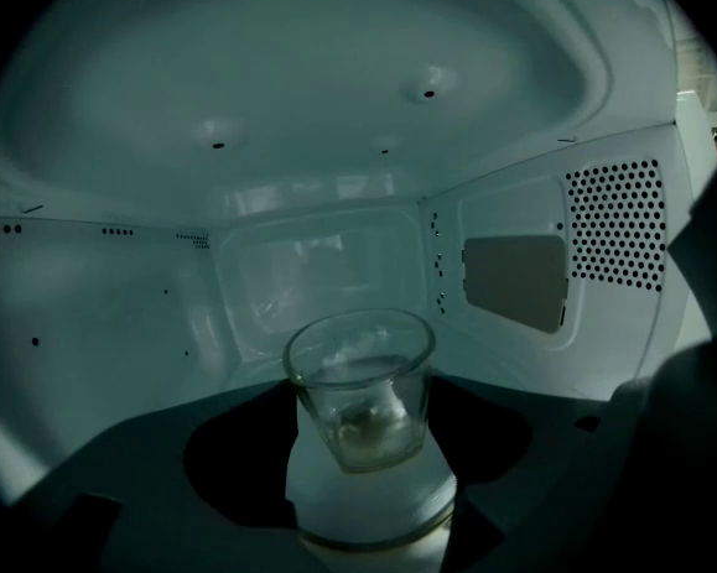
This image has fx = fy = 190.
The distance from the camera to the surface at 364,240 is 0.254 m.
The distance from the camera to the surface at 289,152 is 0.117 m.
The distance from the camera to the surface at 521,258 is 0.119 m.
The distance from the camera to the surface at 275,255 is 0.235 m.
